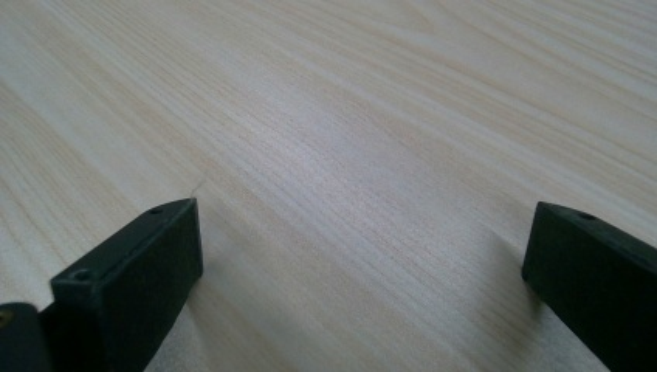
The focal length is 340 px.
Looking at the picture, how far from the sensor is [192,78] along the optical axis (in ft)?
0.436

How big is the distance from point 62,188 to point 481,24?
0.174 meters

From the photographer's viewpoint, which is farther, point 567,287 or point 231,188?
point 231,188

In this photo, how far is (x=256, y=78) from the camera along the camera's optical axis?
0.132 metres

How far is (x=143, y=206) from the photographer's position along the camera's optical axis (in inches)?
4.26

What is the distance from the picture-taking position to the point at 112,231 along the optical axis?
103mm

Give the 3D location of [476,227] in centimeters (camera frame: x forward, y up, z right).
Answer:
(10.5, -1.2, 4.7)

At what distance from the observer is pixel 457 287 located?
96mm

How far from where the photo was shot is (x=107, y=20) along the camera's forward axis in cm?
14.9

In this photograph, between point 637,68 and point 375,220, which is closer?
point 375,220

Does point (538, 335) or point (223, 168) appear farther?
point (223, 168)

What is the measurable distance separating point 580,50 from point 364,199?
0.114 meters

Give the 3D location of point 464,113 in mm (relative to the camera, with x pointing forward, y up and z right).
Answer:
(124, 27, 51)

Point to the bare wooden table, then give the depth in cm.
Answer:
(349, 117), 12.4 cm

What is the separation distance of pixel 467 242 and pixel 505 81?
0.070 m

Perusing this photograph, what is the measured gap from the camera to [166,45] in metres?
0.141

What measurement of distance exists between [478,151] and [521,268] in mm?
41

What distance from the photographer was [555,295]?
77mm
